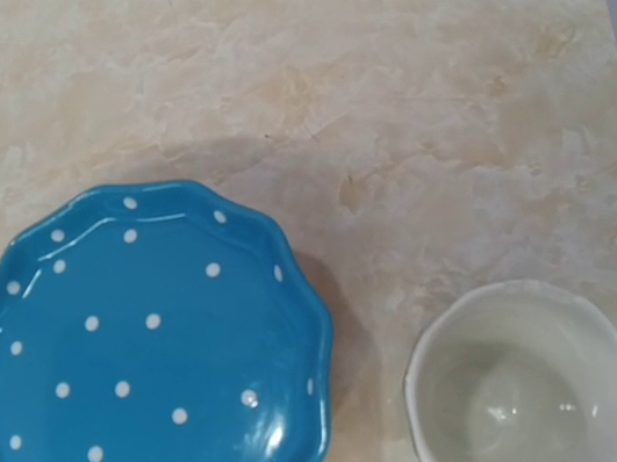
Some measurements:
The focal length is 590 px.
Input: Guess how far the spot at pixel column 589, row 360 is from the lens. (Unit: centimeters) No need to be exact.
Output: About 19 centimeters
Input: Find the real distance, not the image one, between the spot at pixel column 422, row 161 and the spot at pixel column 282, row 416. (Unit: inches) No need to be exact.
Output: About 7 inches
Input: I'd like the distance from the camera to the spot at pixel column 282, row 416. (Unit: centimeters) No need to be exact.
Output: About 24 centimeters
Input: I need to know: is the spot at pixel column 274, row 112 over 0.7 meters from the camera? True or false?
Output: False
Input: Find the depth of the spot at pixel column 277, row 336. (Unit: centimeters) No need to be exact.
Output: About 26 centimeters
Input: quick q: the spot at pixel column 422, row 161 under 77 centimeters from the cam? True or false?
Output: True
